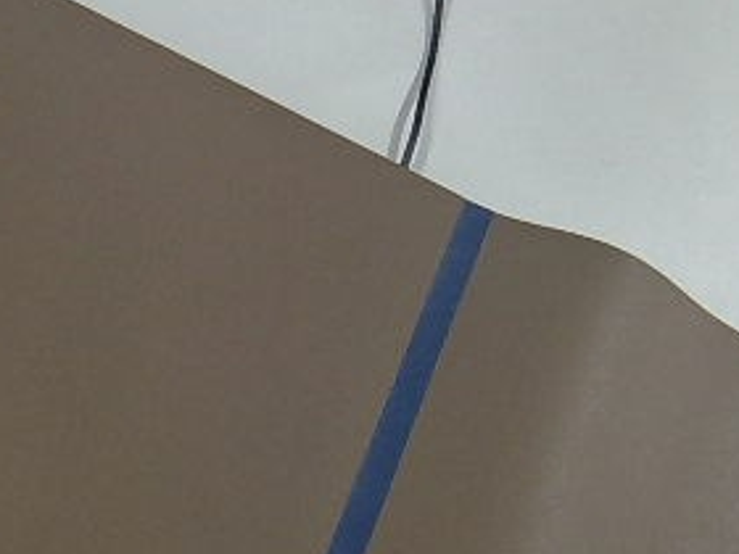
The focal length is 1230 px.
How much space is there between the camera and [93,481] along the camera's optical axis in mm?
330

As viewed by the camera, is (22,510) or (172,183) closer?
(22,510)

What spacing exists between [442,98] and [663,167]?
0.11 m

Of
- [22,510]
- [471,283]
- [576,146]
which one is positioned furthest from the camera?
[576,146]

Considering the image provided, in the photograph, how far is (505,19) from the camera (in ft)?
1.99

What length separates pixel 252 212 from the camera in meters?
0.39

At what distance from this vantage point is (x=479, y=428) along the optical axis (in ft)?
1.23

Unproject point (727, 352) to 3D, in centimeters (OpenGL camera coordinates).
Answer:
(11.8, -2.5, -41.7)

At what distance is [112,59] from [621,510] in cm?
21.3

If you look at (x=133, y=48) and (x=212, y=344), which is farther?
(x=133, y=48)

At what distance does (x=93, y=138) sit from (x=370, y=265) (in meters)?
0.09

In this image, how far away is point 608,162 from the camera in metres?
0.58

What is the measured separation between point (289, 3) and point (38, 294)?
0.26 metres

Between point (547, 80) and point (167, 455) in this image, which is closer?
point (167, 455)

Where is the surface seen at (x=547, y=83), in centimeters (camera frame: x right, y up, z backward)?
(8.2, 8.9, -59.6)

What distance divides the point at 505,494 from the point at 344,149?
0.12 meters

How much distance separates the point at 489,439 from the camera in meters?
0.38

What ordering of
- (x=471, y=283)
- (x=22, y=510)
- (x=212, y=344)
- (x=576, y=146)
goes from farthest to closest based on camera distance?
(x=576, y=146) > (x=471, y=283) > (x=212, y=344) > (x=22, y=510)

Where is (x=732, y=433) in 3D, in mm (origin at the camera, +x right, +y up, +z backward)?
(116, -51, -403)

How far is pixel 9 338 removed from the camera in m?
0.34

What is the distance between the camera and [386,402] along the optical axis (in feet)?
1.21

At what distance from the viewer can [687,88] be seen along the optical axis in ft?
2.04

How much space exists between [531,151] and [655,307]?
17.3 cm
